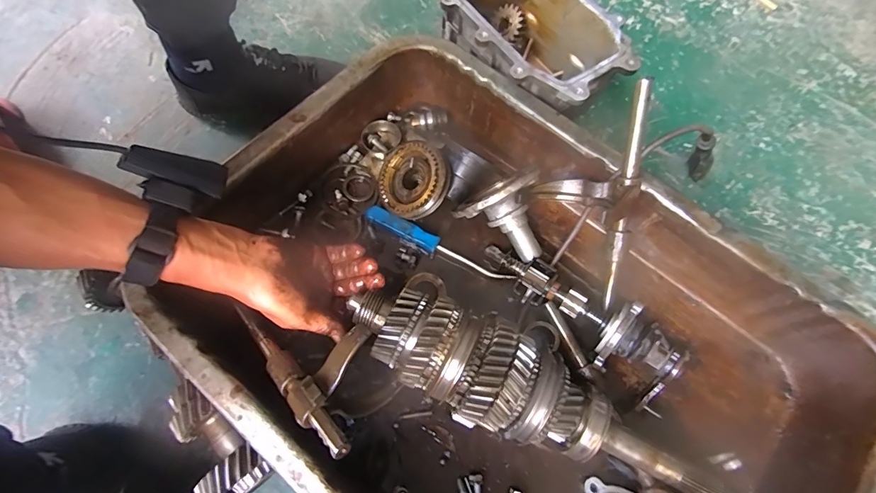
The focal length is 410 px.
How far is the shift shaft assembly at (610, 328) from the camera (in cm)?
46.2
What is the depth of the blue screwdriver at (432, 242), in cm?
49.3
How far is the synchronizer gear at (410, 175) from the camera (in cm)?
50.1
